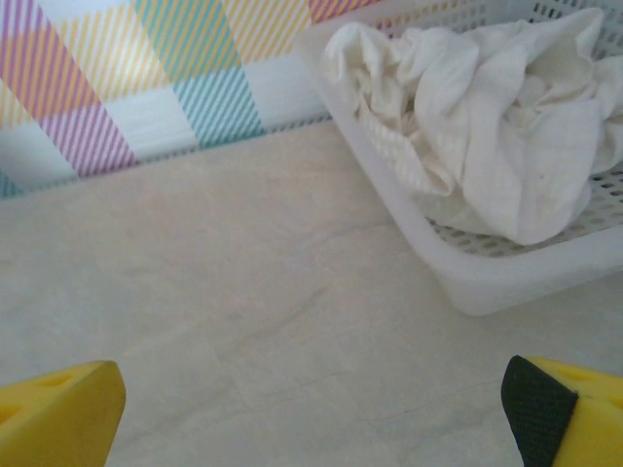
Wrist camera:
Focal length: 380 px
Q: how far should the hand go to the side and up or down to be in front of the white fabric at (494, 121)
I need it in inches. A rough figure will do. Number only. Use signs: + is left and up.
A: [-5, 1]
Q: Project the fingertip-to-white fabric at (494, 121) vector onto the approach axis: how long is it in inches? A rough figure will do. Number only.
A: 8
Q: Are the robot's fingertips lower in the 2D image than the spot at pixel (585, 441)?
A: no
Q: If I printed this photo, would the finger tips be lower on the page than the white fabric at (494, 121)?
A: yes
